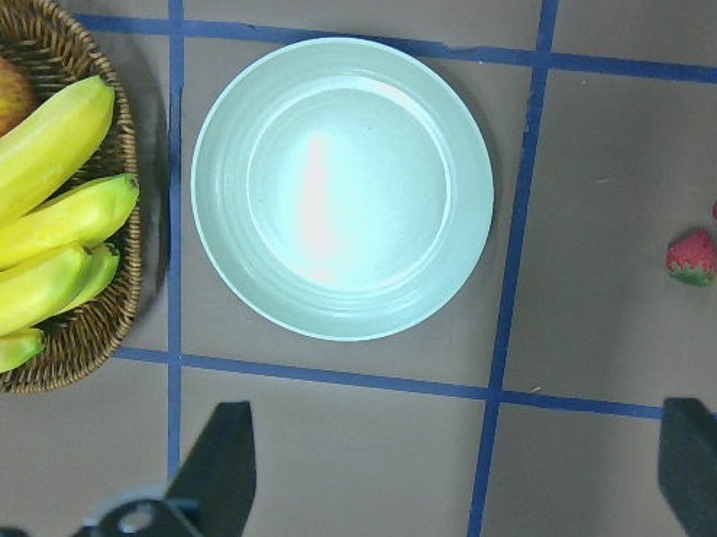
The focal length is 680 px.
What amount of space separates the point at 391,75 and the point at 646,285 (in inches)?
8.80

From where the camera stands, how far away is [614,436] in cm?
48.7

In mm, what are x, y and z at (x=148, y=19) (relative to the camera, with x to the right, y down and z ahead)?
(-136, -162, 447)

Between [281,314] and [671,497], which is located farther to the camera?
[281,314]

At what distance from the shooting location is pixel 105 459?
553 millimetres

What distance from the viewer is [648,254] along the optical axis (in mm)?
446

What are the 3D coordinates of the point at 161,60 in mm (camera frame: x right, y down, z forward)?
(-130, -138, 453)

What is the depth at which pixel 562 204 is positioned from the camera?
44.4cm

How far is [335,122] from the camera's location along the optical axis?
0.442 m

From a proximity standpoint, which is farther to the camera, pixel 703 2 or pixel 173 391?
pixel 173 391

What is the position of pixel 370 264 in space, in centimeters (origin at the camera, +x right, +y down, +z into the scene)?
(0.8, -0.3, 46.6)

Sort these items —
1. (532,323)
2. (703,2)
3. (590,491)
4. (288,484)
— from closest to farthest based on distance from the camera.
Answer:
(703,2) → (532,323) → (590,491) → (288,484)

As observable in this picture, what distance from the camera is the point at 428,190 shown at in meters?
0.445

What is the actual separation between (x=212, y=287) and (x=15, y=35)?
8.17 inches

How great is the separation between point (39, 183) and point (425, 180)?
23.3 centimetres

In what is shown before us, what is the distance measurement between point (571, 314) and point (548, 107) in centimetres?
14.4

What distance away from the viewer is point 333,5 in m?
0.427

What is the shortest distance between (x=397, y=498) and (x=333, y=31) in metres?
0.347

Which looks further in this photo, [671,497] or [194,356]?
[194,356]

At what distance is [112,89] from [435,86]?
195mm

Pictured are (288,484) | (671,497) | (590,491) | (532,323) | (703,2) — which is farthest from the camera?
(288,484)

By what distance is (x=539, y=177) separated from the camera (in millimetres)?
441

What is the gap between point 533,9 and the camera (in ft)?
1.348
